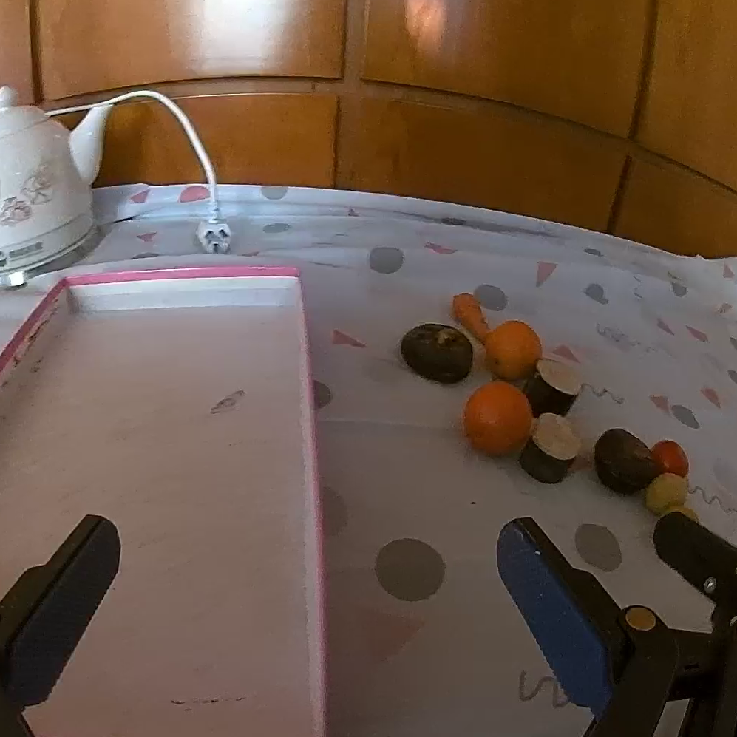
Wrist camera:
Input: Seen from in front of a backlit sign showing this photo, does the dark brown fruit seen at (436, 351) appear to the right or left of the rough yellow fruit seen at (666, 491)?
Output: left
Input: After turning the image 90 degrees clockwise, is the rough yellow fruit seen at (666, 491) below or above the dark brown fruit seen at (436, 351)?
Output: below
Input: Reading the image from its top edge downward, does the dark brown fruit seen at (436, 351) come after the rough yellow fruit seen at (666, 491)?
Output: no
